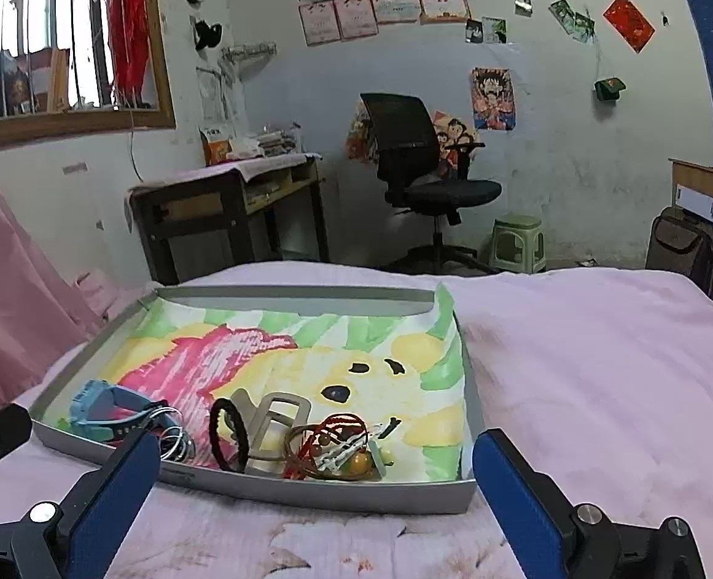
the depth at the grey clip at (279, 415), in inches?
9.8
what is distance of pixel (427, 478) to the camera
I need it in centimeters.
21.7
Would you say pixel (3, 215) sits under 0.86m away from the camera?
yes
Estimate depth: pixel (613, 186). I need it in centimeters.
188.6
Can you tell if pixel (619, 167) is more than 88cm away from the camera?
yes
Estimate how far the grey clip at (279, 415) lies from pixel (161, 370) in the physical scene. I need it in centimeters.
15.4
